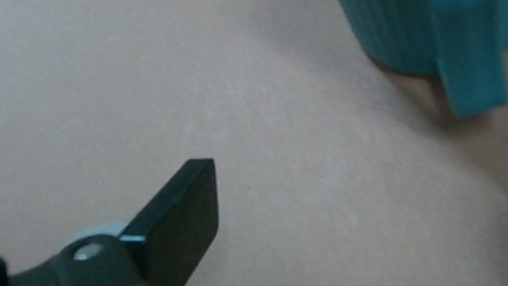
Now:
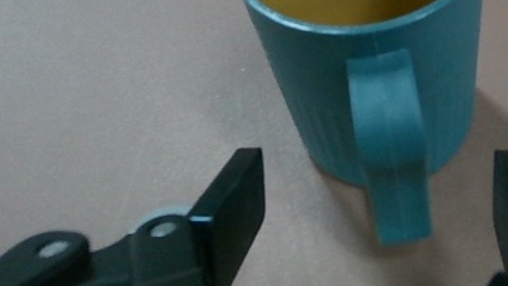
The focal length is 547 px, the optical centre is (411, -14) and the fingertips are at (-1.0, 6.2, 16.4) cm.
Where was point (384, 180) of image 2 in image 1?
[457, 32]
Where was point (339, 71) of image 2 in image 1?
out of view
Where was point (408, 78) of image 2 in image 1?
out of view
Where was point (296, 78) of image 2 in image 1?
out of view
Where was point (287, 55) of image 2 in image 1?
out of view
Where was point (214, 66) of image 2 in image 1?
out of view
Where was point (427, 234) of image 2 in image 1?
[504, 101]
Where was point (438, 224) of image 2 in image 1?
out of view
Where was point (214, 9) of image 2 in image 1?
out of view
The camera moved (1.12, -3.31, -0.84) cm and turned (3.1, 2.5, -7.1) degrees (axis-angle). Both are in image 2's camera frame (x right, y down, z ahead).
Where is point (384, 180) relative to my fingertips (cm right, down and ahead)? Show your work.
Same point in image 1: (457, 32)
Lens distortion: small
Without the rotation = (457, 32) rotated by (-3.1, -2.5, 7.1) degrees = (425, 66)
Shift in y = 66 - 180 = -114 px
Pixels from centre = 66 - (-14) = 80 px
Depth = (focal length · move down - pixels from centre · move ahead) / shift = (547 · (-3.31) - 80 · (-0.84)) / (-114) = (-1810.57 - (-67.2)) / (-114) = -1743.37 / (-114) = 15.3 cm
Right of the camera = (x - centre x) · depth / focal length = (384 - 411) · 15.3 / 547 = -0.8 cm
Down from the camera = (y - centre y) · depth / focal length = (180 - (-14)) · 15.3 / 547 = 5.4 cm
From the fingertips = (right, down, depth) - fingertips = (-0.8, 5.4, 15.3) - (-1.0, 6.2, 16.4) = (0.2, -0.8, -1.1) cm
If I closed now, would that point be between the fingertips? yes
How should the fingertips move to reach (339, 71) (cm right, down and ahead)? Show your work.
Same point in image 1: out of view, so can't triangulate
Depth ≈ 15.4 cm
Right of the camera = (x - centre x) · depth / focal length = (339 - 411) · 15.4 / 547 = -2.0 cm
Down from the camera = (y - centre y) · depth / focal length = (71 - (-14)) · 15.4 / 547 = 2.4 cm
From the fingertips = (right, down, depth) - fingertips = (-2.0, 2.4, 15.4) - (-1.0, 6.2, 16.4) = (-1.0, -3.8, -1.0) cm
If I closed now, would that point be between the fingertips? no
